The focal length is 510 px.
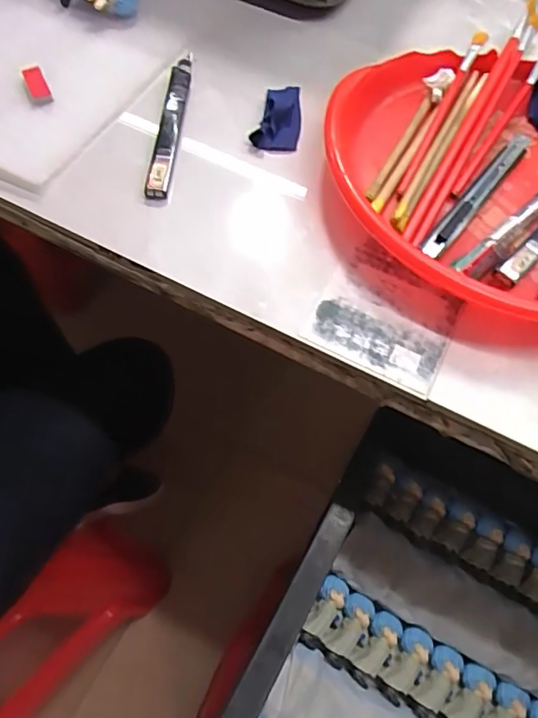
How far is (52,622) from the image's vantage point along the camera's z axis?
0.866m

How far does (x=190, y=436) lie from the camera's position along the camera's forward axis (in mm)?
1071

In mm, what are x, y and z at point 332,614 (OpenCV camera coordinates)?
(56, 225, 451)

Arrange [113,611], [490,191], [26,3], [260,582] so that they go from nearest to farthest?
[490,191] < [26,3] < [113,611] < [260,582]

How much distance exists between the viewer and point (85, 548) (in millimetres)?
738

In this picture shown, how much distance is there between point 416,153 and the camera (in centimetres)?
35.2

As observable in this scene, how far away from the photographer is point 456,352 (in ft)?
0.982

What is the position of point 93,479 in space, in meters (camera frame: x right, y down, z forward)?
(-0.175, 0.120, 0.510)

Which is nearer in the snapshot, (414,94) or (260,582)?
(414,94)

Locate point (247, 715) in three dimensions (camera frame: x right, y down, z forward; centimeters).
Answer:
(-1.4, 23.4, 33.6)

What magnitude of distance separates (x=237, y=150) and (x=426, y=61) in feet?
0.534

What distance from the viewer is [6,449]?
19.20 inches

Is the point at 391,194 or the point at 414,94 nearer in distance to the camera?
the point at 391,194

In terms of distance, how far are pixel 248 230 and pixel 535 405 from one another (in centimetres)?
20.1

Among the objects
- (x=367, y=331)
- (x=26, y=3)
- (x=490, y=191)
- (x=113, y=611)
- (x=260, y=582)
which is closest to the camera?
(x=367, y=331)

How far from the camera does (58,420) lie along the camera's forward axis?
1.699ft

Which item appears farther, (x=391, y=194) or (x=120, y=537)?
(x=120, y=537)

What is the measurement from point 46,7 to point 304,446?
79.1 cm

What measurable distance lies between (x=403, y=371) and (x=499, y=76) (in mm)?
257

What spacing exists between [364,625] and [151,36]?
0.525 meters

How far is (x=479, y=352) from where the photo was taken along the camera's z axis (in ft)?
0.985

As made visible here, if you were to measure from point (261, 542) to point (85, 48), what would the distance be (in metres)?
0.867

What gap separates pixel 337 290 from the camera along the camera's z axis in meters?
0.312
